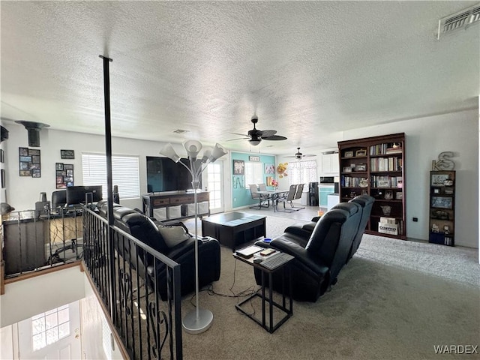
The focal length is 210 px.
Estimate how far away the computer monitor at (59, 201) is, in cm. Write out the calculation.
Edges: (57, 190), (57, 210)
Real size ≈ 34.1 cm
Apparent size = 210 - 190 = 20 px
Depth = focal length · real size / apparent size = 210 · 34.1 / 20 = 358.1 cm
